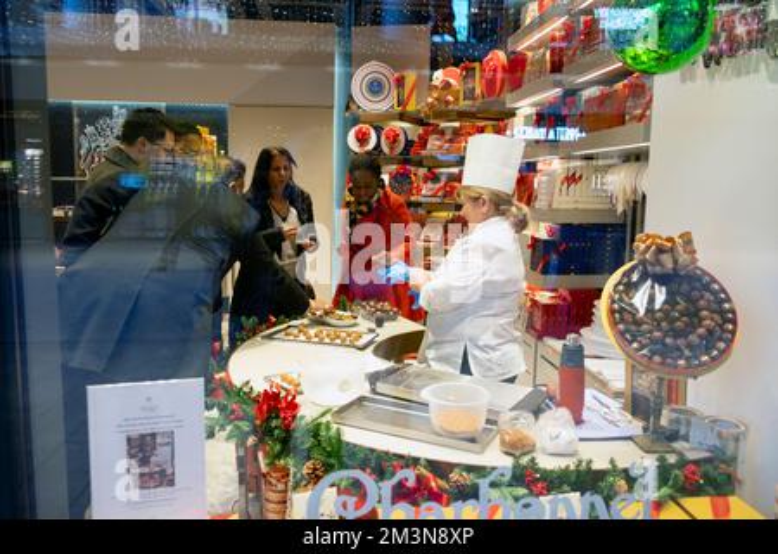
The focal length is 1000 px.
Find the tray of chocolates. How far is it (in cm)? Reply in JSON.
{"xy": [669, 312], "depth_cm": 309.2}
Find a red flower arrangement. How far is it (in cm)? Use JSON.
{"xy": [275, 423], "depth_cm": 284.7}
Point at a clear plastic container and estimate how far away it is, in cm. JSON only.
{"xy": [457, 407], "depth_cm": 307.9}
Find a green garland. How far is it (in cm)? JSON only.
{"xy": [450, 475], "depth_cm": 294.9}
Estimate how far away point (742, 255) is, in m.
3.187
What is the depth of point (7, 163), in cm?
270.6
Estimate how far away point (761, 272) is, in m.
3.115
